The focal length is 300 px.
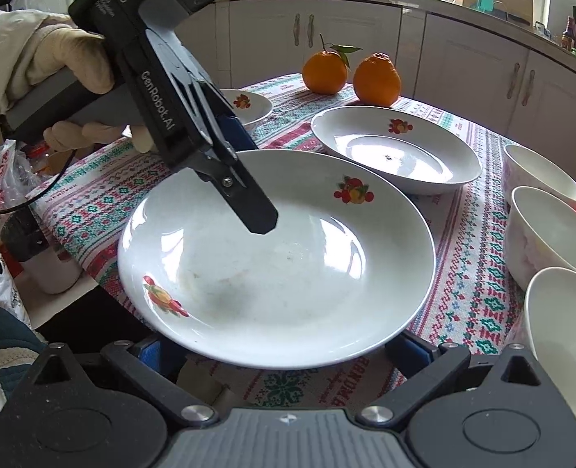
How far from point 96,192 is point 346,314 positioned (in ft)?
0.821

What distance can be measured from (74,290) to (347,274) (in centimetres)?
98.8

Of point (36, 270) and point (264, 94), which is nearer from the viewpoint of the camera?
point (264, 94)

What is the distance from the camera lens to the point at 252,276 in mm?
161

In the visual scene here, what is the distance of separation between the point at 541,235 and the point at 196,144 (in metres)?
0.270

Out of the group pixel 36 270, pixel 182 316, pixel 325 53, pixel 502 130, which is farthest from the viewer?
pixel 502 130

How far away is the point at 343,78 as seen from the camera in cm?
46.6

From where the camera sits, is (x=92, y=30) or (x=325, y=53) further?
(x=325, y=53)

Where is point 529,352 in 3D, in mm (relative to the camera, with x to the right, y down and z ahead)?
(77, 36, 69)

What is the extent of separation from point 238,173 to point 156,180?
15.6 cm

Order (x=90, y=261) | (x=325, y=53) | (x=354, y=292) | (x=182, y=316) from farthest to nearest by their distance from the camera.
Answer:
(x=325, y=53)
(x=90, y=261)
(x=354, y=292)
(x=182, y=316)

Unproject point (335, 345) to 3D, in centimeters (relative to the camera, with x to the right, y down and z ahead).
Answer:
(2.2, 5.1, 13.2)

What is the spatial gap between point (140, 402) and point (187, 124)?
10.0cm

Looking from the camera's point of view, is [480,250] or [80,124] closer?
[80,124]

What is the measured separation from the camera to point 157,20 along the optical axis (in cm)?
13.7

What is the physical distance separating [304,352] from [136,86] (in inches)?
5.60

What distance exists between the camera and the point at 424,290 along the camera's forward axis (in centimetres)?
12.6

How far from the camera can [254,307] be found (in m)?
0.146

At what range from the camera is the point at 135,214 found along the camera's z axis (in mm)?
154

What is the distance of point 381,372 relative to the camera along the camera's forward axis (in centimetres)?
13.4

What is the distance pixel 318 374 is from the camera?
5.24 inches

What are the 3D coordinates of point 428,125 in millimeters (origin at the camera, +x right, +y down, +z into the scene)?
(170, -135, 331)

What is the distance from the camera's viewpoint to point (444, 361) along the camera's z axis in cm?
7.5
